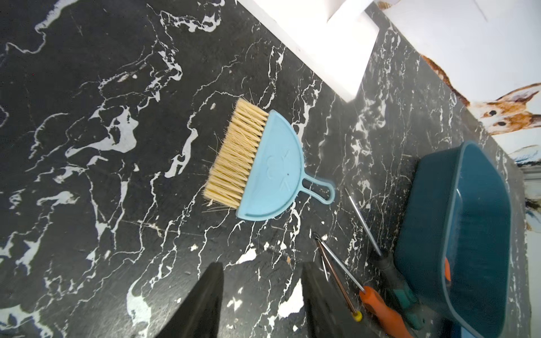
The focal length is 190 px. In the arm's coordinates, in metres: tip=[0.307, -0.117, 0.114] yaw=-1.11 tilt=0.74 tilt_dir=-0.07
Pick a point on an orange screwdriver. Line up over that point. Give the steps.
Orange screwdriver: at (391, 322)
Where the gripper would land: (220, 235)
Error right in the picture: about 0.210 m
Error up in the picture: about -0.111 m
Picture right, in the arm's axes = (cos(yaw), sin(yaw)) = (cos(-1.11), sin(-1.11)) = (0.445, -0.896)
Picture up, in the arm's axes = (-sin(yaw), cos(yaw)) = (0.896, 0.445)
Move = error right * picture right + error up * picture up = 0.210 * (0.445, -0.896) + (-0.111) * (0.896, 0.445) = (-0.006, -0.238) m
Target = tip + move = (0.307, -0.117) + (-0.006, -0.238) = (0.301, -0.355) m
Length of the move = sqrt((-0.006)^2 + (-0.238)^2) = 0.238 m
Lined up before the move (within 0.02 m)? 0.238 >= 0.02, so no
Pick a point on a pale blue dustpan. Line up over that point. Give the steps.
Pale blue dustpan: at (277, 176)
Where the gripper would land: (220, 235)
Error right in the picture: about 0.062 m
Error up in the picture: about 0.057 m
Picture right, in the arm's axes = (cos(yaw), sin(yaw)) = (cos(-1.11), sin(-1.11)) = (0.445, -0.896)
Picture up, in the arm's axes = (-sin(yaw), cos(yaw)) = (0.896, 0.445)
Move = error right * picture right + error up * picture up = 0.062 * (0.445, -0.896) + 0.057 * (0.896, 0.445) = (0.079, -0.030) m
Target = tip + move = (0.307, -0.117) + (0.079, -0.030) = (0.386, -0.147) m
Length of the move = sqrt(0.079^2 + (-0.030)^2) = 0.085 m
Lined up before the move (within 0.02 m)? 0.085 >= 0.02, so no
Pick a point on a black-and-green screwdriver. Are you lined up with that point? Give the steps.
Black-and-green screwdriver: at (382, 259)
Where the gripper would land: (220, 235)
Error right in the picture: about 0.205 m
Error up in the picture: about -0.041 m
Picture right, in the arm's axes = (cos(yaw), sin(yaw)) = (cos(-1.11), sin(-1.11)) = (0.445, -0.896)
Picture up, in the arm's axes = (-sin(yaw), cos(yaw)) = (0.896, 0.445)
Move = error right * picture right + error up * picture up = 0.205 * (0.445, -0.896) + (-0.041) * (0.896, 0.445) = (0.054, -0.202) m
Target = tip + move = (0.307, -0.117) + (0.054, -0.202) = (0.361, -0.319) m
Length of the move = sqrt(0.054^2 + (-0.202)^2) = 0.209 m
Lined up (within 0.02 m)? 0.209 >= 0.02, so no
